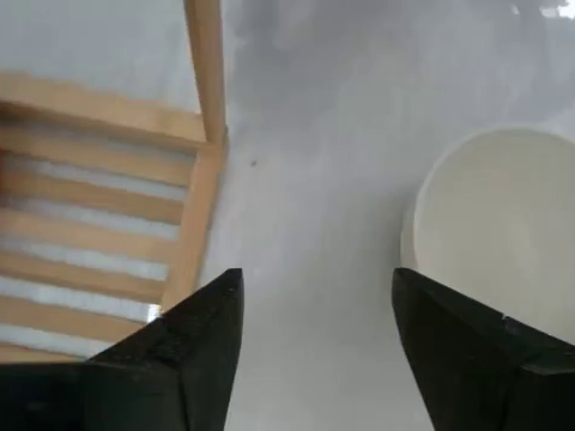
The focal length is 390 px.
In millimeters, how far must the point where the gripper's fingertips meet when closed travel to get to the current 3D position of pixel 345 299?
166

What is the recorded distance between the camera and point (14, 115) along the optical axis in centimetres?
25.3

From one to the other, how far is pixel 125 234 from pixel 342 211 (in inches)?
5.89

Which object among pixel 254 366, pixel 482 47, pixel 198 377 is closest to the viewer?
pixel 198 377

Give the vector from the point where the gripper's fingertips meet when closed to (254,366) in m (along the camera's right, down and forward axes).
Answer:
(-0.030, 0.078, 0.140)

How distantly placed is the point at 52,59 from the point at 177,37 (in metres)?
0.091

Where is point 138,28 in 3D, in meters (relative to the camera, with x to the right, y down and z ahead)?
(-0.113, -0.142, 0.292)

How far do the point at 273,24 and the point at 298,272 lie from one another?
0.648 feet

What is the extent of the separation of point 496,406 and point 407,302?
3.4cm

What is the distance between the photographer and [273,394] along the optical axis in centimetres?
24.8

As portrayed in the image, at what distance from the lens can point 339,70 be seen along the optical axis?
309 mm

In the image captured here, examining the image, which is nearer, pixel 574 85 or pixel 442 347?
pixel 442 347

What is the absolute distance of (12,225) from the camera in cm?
24.5

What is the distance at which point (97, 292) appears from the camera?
0.244 metres

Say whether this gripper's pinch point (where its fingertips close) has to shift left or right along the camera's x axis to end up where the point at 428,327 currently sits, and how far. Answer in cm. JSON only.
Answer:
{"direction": "right", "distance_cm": 2.2}

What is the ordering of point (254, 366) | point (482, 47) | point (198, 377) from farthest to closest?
point (482, 47), point (254, 366), point (198, 377)

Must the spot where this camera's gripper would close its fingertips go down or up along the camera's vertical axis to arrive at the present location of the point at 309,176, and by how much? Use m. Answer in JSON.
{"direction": "up", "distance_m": 0.048}

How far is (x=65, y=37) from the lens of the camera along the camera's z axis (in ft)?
0.924

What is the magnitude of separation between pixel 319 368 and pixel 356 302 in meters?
0.051

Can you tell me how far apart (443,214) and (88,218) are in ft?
0.823

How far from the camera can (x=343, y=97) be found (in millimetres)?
304

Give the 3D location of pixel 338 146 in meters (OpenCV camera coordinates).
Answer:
(0.038, -0.052, 0.294)

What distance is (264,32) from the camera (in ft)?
1.007

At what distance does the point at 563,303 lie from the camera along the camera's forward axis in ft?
0.838

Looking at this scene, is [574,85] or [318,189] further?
[574,85]

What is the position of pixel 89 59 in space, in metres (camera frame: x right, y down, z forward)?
(-0.145, -0.114, 0.281)

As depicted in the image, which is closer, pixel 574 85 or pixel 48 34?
pixel 48 34
